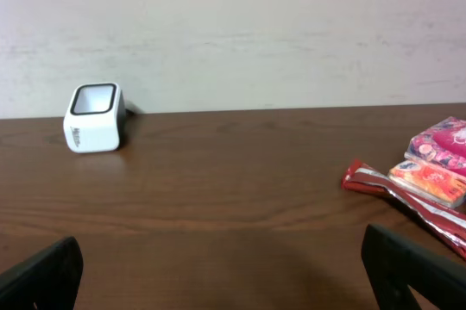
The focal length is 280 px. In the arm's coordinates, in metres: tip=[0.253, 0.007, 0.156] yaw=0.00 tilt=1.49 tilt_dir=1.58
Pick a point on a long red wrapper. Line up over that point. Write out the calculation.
Long red wrapper: at (462, 232)
Going straight down, the gripper lands: below the picture
Gap right in the picture ≈ 0.241 m
Gap up in the picture ≈ 0.138 m
Picture right, in the arm's axes = (cos(yaw), sin(yaw)) = (cos(0.00), sin(0.00)) = (1.000, 0.000)
Picture up, in the arm's axes = (-sin(yaw), cos(yaw)) = (0.000, 1.000)
Move = gap right × picture right + gap up × picture up = 0.241 × (1.000, 0.000) + 0.138 × (0.000, 1.000) = (0.241, 0.138) m
Target = tip + move = (0.253, 0.007) + (0.241, 0.138) = (0.494, 0.145) m
Distance to move = √(0.241² + 0.138²) = 0.278 m
Lined up before the move (within 0.02 m)? 0.278 ≥ 0.02, so no
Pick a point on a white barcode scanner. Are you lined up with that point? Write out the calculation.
White barcode scanner: at (94, 116)
Going straight down, the gripper lands: below the picture
Gap right in the picture ≈ -0.204 m
Gap up in the picture ≈ 0.362 m
Picture right, in the arm's axes = (cos(yaw), sin(yaw)) = (cos(0.00), sin(0.00)) = (1.000, 0.000)
Picture up, in the arm's axes = (-sin(yaw), cos(yaw)) = (0.000, 1.000)
Move = gap right × picture right + gap up × picture up = -0.204 × (1.000, 0.000) + 0.362 × (0.000, 1.000) = (-0.204, 0.362) m
Target = tip + move = (0.253, 0.007) + (-0.204, 0.362) = (0.049, 0.369) m
Distance to move = √((-0.204)² + 0.362²) = 0.416 m
Lined up (within 0.02 m)? 0.416 ≥ 0.02, so no
